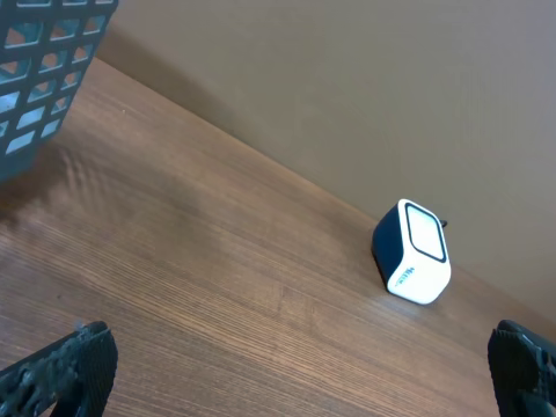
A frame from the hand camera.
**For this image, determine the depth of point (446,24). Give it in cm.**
roughly 50.1 cm

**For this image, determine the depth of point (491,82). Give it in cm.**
roughly 53.0 cm

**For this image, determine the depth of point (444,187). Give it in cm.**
roughly 62.4 cm

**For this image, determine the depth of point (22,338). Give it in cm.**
roughly 23.2 cm

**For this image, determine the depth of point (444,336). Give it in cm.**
roughly 48.1 cm

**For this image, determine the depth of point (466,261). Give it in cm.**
roughly 69.6 cm

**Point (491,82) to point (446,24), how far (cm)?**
roughly 11.0 cm

